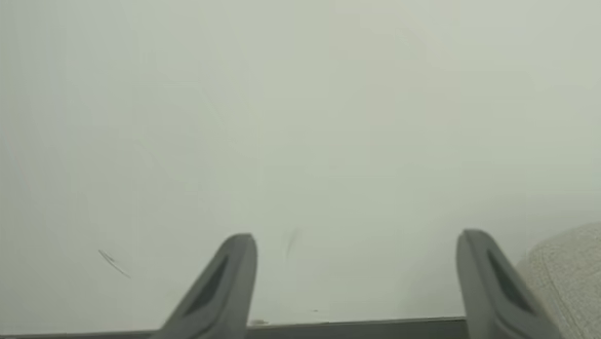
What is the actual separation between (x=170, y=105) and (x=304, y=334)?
0.383m

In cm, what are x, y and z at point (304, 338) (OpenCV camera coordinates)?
(0.7, 26.2, 77.3)

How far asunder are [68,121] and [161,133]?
0.389 feet

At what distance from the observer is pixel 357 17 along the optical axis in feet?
1.967

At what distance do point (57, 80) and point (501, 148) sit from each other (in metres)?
0.544

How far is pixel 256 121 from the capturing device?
25.76 inches

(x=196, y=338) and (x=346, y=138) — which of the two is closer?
(x=196, y=338)

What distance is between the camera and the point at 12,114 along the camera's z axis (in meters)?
0.688

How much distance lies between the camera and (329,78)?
0.627 m

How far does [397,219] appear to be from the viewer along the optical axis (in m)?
0.682

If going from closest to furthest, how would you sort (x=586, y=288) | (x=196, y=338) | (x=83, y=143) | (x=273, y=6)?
(x=196, y=338)
(x=586, y=288)
(x=273, y=6)
(x=83, y=143)

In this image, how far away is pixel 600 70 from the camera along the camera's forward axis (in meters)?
0.585

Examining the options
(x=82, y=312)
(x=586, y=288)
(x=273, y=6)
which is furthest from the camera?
(x=82, y=312)

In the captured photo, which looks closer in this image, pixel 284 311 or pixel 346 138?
pixel 346 138

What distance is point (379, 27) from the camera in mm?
600

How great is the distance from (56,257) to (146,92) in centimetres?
29.5

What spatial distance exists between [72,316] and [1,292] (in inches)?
4.35

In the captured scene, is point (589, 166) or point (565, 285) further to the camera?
point (589, 166)

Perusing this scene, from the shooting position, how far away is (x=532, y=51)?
1.927 feet

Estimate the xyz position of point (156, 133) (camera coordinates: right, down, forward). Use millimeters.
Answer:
(-177, -43, 674)

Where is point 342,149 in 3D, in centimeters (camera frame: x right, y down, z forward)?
(5.4, -2.4, 65.5)

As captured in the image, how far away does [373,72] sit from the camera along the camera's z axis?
2.027 feet

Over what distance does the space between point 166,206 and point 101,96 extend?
15.7 cm
